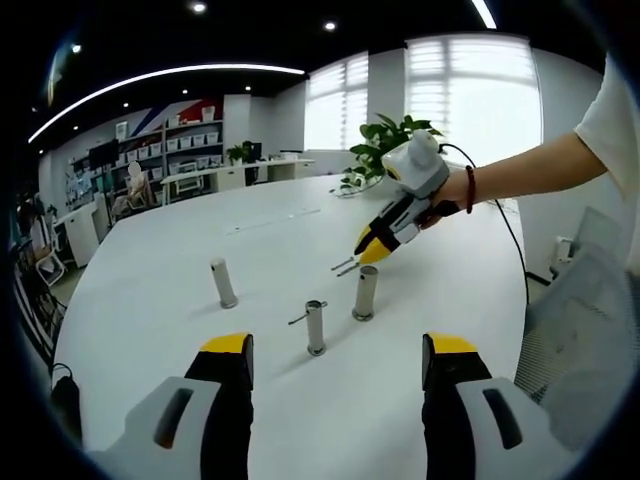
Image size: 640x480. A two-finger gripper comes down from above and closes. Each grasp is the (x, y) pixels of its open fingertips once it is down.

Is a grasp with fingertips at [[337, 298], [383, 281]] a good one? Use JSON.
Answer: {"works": true}

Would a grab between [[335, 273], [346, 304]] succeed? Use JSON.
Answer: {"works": false, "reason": "slips"}

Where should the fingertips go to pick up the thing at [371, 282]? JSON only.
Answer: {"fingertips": [[347, 290], [383, 295]]}

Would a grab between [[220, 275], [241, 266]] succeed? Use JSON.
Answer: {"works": false, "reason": "finger_hits_object"}

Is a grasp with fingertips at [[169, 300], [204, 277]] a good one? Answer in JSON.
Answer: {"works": false, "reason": "misses"}

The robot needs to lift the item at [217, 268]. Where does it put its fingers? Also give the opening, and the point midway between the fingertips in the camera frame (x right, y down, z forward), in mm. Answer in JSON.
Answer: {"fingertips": [[210, 280], [235, 283]], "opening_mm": 39, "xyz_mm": [-138, 47, 234]}

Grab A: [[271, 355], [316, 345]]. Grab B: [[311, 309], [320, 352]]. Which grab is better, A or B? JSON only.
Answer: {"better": "B", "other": "slips"}

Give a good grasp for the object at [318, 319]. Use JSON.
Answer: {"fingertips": [[292, 333], [336, 324]]}

